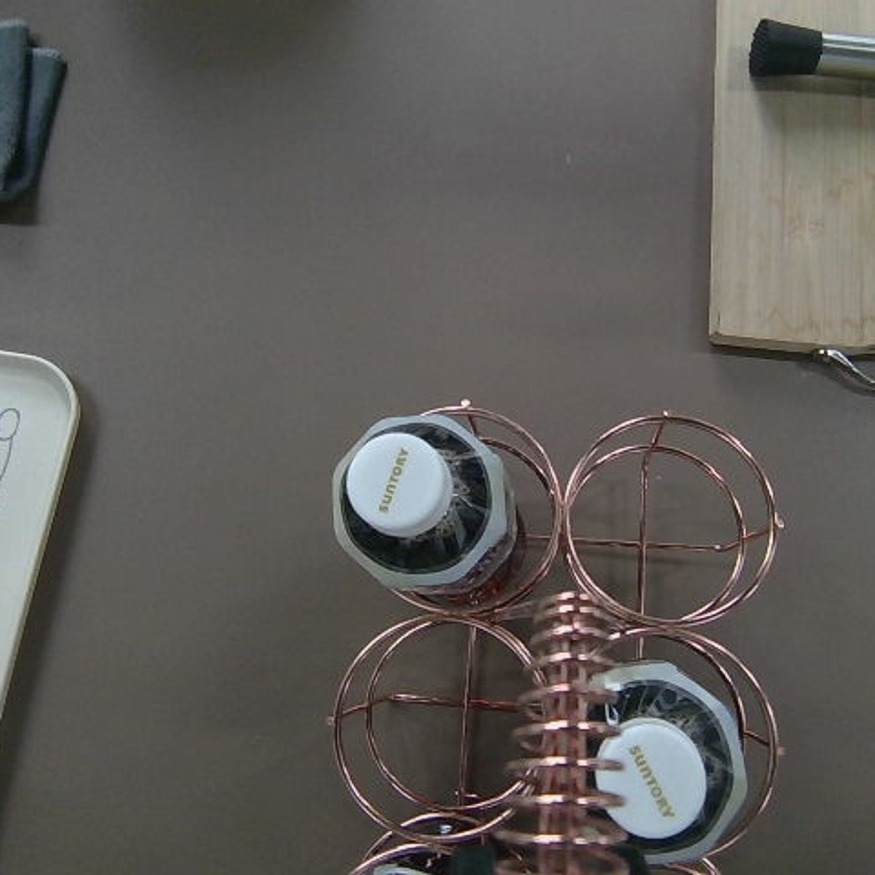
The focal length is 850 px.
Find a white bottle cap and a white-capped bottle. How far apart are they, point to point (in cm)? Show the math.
White bottle cap: pixel (398, 478), depth ≈ 26.3 cm
White-capped bottle: pixel (425, 514), depth ≈ 26.2 cm
Difference across the image ≈ 1.4 cm
Depth difference = 26.3 - 26.2 = 0.1 cm
Distance = √(difference across the image² + depth difference²) = √(1.4² + 0.1²) = 1.4 cm
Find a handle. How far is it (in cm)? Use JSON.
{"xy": [835, 356], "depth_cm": 49.0}
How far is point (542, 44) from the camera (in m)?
0.539
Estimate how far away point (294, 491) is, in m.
0.469
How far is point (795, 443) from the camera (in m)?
0.487
